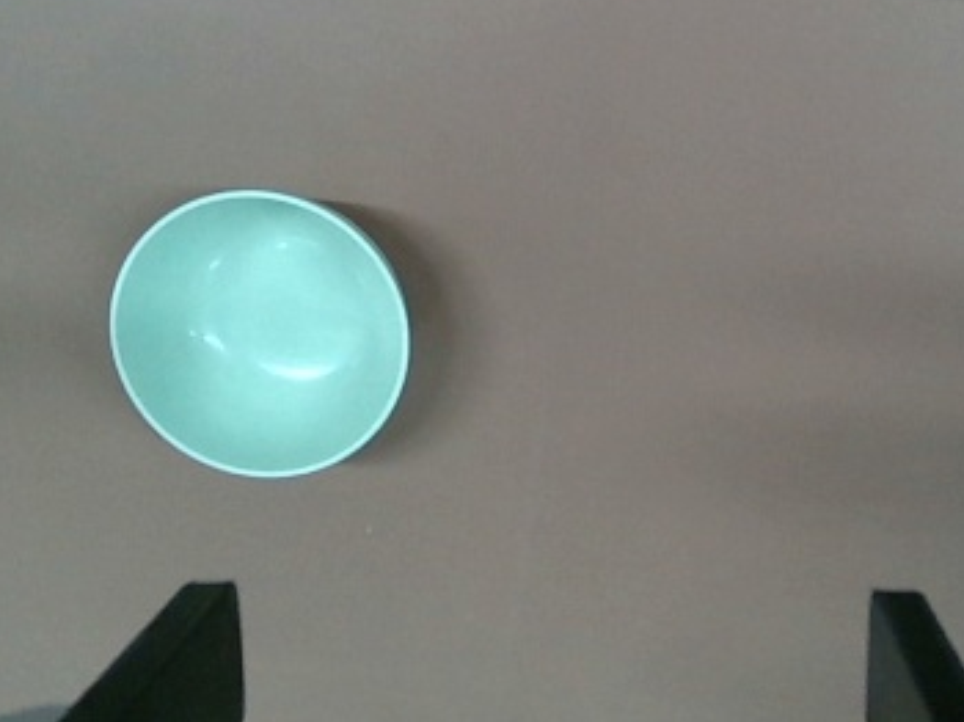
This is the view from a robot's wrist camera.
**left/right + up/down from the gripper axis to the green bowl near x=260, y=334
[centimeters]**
left by 17.2cm, then down by 3.7cm

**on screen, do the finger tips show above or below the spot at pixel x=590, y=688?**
above

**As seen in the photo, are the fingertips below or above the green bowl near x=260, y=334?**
below

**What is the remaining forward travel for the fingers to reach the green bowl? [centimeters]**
36.4cm

